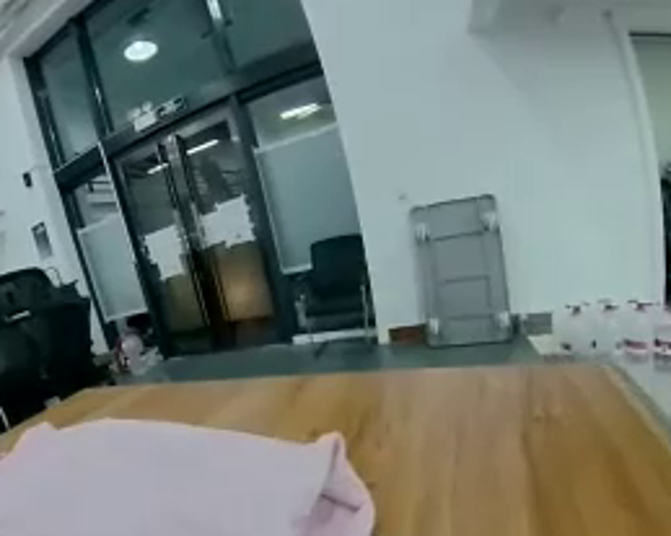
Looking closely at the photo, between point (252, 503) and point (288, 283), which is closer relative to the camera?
point (252, 503)

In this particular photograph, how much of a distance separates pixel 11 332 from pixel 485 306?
309.4 centimetres

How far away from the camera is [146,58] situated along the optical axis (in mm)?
4083

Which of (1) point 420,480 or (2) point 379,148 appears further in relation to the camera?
(2) point 379,148

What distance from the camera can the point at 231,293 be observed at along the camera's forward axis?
4151 millimetres

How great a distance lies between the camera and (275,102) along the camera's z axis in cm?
390.2

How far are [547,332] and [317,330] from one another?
2009 mm

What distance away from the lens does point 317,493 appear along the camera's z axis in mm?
249

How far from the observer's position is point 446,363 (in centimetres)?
287.3

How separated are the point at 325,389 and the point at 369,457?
207 mm

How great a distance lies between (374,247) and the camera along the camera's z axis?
345.8 cm

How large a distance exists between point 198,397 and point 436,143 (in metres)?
3.103

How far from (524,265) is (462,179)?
0.795 m

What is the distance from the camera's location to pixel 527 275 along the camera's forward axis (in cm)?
318.4

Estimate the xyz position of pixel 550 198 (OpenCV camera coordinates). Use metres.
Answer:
(1.633, -0.594, 3.116)

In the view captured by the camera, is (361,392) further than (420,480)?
Yes

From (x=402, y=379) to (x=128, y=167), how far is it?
458.1 cm

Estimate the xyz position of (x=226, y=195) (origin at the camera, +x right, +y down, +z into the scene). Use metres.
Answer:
(-1.063, -0.770, 4.027)

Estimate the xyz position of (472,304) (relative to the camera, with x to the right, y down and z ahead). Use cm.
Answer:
(107.3, 24.4, 317.7)

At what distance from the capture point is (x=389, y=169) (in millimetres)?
3369

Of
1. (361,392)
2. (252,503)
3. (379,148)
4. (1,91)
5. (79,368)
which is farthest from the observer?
(1,91)

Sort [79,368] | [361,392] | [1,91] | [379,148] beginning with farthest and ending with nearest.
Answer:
[1,91] > [379,148] > [79,368] > [361,392]

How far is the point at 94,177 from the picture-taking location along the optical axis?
4329mm
